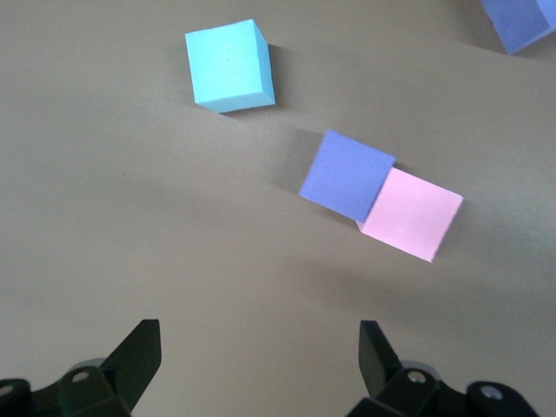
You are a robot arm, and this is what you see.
- alignment offset from the gripper's centerline to the cube at (412, 215): right 4.6 in and up 2.0 in
- the light blue foam block at (522, 22) L-R distance from jaws: right 7.9 in
- end effector advance needed to reach the light blue foam block at (522, 22): 4.7 in
